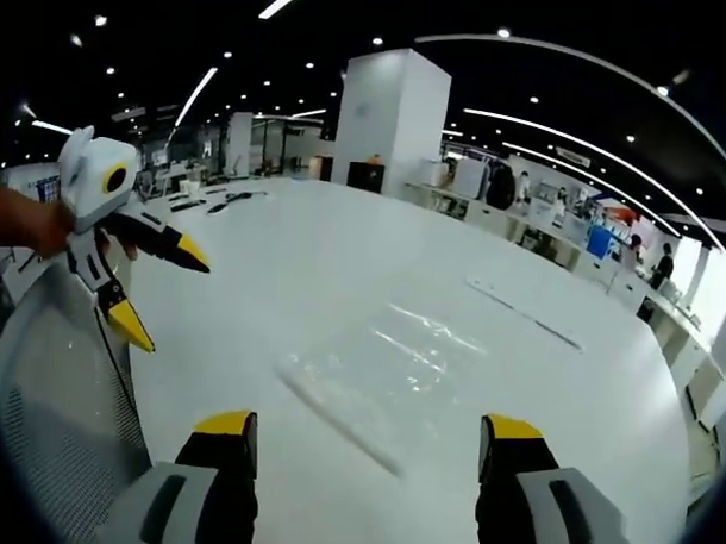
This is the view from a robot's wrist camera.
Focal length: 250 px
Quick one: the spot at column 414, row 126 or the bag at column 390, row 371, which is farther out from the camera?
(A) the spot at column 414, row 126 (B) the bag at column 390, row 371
(A)
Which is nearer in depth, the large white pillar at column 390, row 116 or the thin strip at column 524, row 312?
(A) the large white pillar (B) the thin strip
(B)
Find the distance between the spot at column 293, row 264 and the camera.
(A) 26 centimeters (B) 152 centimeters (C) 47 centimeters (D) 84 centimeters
(C)
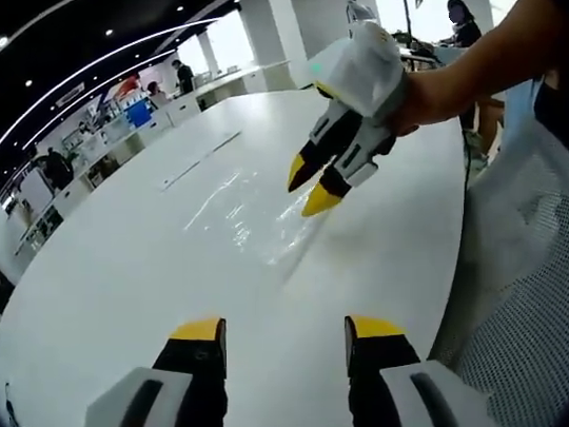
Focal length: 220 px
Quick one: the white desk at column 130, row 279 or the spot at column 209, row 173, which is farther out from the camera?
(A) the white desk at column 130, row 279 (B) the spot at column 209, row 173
(B)
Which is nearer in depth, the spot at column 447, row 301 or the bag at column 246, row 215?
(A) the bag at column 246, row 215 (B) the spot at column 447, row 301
(B)
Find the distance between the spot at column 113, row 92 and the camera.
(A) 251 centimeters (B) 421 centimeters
(B)
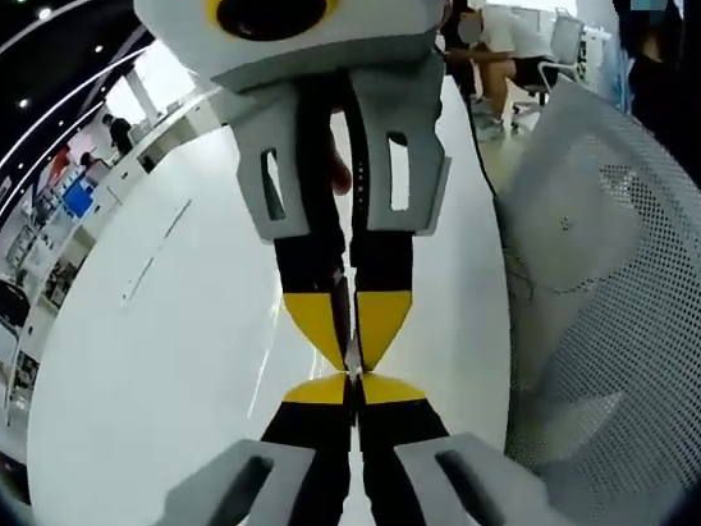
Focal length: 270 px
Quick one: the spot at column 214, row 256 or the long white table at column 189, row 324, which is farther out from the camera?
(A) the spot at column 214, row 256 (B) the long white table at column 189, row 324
(A)
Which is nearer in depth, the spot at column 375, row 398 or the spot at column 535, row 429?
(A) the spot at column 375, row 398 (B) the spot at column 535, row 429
(A)
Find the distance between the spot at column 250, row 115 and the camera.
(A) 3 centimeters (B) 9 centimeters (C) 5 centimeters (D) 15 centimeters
(B)
